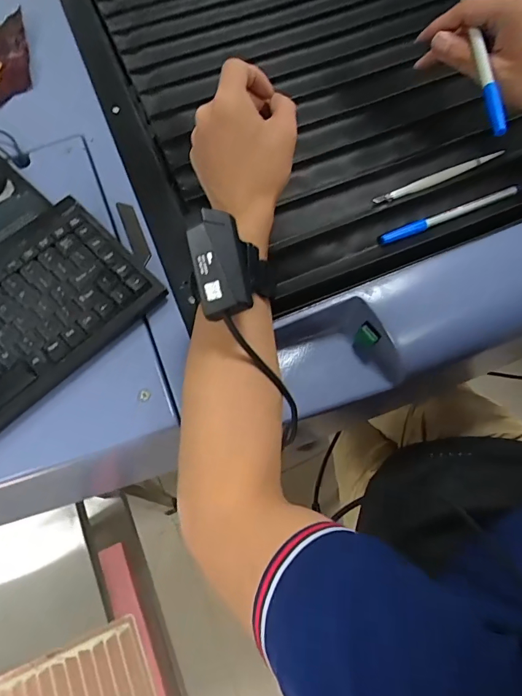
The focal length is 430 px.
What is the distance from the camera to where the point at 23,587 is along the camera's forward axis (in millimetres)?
631

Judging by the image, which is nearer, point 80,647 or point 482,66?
point 482,66

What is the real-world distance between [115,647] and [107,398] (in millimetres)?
372

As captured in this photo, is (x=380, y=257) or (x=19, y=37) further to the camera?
(x=19, y=37)

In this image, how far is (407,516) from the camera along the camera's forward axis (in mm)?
417

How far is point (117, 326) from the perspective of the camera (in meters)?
0.365

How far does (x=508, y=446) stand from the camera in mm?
477

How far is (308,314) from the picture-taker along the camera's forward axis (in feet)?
1.218

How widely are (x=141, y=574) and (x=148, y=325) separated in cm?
57.2

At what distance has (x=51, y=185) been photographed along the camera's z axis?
0.452 meters

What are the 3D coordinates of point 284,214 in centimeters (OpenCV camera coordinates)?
(2.3, -13.0, 41.9)

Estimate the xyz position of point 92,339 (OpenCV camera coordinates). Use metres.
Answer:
(-0.140, -0.007, 0.358)

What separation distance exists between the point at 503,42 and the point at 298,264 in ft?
0.814

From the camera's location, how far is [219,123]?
322 millimetres

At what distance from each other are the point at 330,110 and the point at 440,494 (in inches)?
17.18

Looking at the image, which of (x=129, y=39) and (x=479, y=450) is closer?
(x=479, y=450)

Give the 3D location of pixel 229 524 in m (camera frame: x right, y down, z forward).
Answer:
(-0.019, 0.106, 0.257)

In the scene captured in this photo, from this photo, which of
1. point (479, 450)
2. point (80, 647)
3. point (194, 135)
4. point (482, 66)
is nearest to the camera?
point (194, 135)

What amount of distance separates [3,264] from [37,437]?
0.534ft

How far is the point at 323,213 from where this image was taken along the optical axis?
0.431m

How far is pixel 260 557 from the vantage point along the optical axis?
0.247m

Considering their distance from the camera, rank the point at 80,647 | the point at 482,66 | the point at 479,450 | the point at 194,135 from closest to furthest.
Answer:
the point at 194,135 → the point at 482,66 → the point at 479,450 → the point at 80,647

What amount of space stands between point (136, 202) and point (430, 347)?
33.3cm
